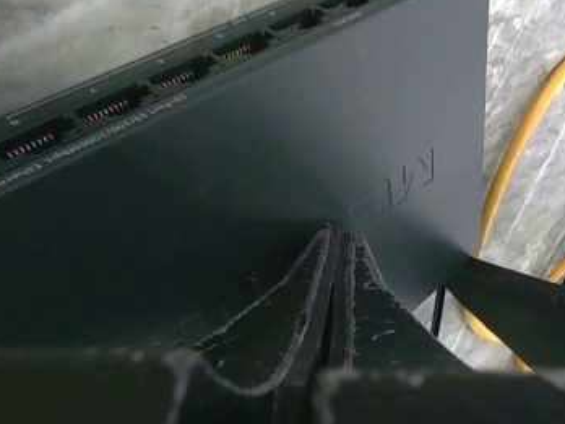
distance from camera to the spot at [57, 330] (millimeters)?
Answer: 110 mm
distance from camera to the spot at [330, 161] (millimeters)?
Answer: 141 mm
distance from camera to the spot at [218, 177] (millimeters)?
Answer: 121 mm
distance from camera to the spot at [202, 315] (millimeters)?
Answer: 132 mm
